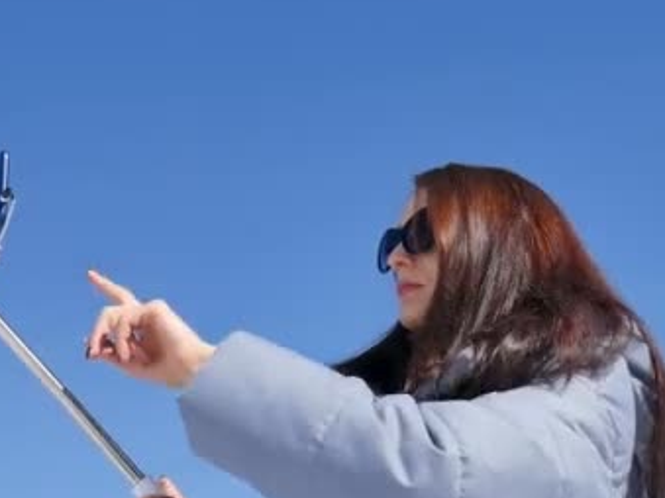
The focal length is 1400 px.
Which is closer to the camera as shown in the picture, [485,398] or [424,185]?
[485,398]

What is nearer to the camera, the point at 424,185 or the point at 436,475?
the point at 436,475

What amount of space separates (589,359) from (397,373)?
0.73 metres

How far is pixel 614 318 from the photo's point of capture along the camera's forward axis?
219 centimetres

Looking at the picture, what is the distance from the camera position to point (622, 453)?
203cm

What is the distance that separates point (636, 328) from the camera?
223 centimetres

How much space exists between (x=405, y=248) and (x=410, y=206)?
13cm

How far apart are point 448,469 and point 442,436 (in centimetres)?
4

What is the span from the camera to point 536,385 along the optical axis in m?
1.94

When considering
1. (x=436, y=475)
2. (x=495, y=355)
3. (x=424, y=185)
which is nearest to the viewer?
(x=436, y=475)

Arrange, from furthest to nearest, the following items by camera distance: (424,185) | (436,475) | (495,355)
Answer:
1. (424,185)
2. (495,355)
3. (436,475)

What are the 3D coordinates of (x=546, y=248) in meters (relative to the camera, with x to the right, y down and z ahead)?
(0.35, 0.00, 2.27)

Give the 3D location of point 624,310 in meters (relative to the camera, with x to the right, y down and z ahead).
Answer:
(0.47, 0.10, 2.24)

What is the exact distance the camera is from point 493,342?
6.73ft

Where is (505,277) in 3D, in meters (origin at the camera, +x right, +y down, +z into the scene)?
(0.27, 0.04, 2.19)

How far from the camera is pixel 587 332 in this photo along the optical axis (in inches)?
82.2

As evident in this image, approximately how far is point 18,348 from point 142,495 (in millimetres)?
356

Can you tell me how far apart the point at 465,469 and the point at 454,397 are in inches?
12.5

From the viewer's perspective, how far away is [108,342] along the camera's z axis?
1907 millimetres

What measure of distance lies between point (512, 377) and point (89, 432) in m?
0.74

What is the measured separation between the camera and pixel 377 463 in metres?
1.69

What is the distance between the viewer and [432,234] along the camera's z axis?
230 cm

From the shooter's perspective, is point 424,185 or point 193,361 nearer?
point 193,361
